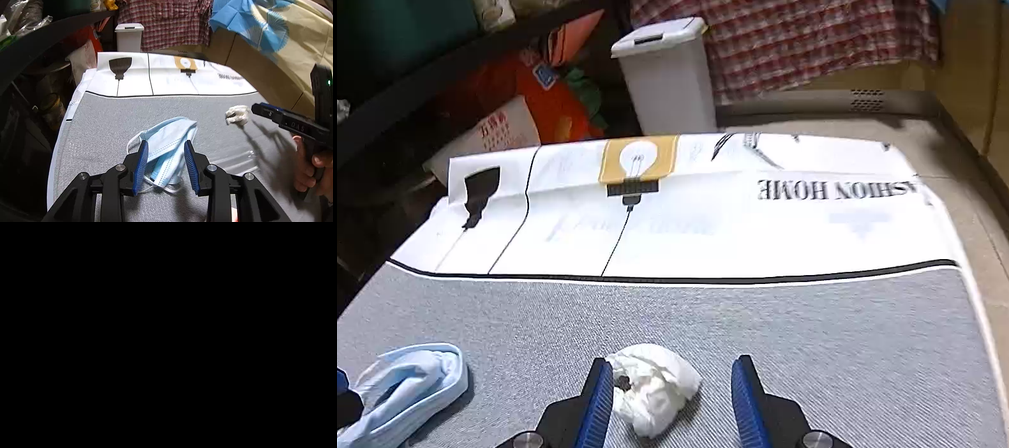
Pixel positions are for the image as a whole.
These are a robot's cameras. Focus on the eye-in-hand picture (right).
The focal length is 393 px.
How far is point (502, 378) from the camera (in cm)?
19.5
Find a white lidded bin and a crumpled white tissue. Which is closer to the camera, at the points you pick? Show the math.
White lidded bin: pixel (666, 72), depth ≈ 79.0 cm
Crumpled white tissue: pixel (655, 385), depth ≈ 14.7 cm
Depths: 14.7 < 79.0
Closer to the camera: crumpled white tissue
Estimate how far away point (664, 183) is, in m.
0.273
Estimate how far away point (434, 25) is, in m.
0.382
